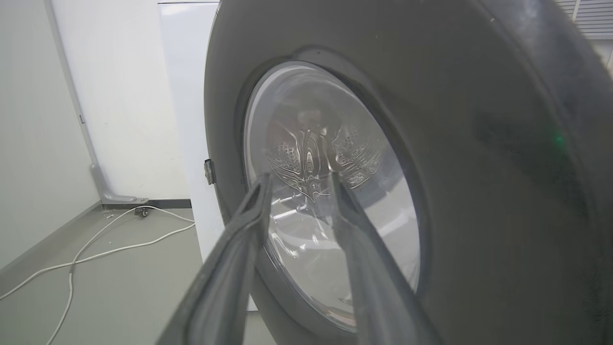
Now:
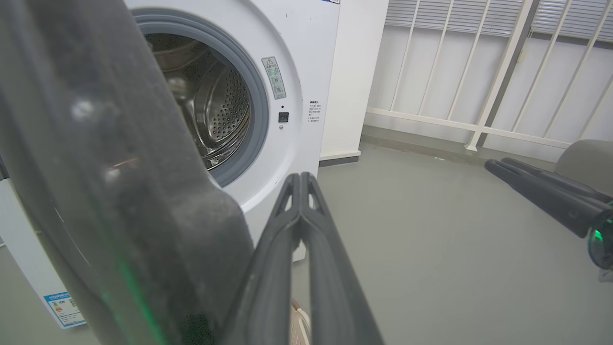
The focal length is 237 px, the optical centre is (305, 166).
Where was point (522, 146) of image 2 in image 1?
out of view
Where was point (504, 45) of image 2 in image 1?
out of view
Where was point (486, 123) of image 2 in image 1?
out of view
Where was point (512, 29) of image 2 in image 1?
out of view
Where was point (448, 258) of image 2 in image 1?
out of view
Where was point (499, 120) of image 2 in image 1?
out of view
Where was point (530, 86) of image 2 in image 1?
out of view
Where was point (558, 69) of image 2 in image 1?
out of view
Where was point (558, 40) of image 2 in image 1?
out of view
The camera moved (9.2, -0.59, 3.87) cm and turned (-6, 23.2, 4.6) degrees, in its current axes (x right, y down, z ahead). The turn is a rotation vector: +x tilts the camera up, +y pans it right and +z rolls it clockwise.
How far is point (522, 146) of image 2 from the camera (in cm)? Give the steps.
In image 1: out of view, so can't triangulate
Depth by eye ~ 166.9 cm
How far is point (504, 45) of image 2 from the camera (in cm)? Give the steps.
In image 1: out of view, so can't triangulate
Depth by eye ~ 149.3 cm
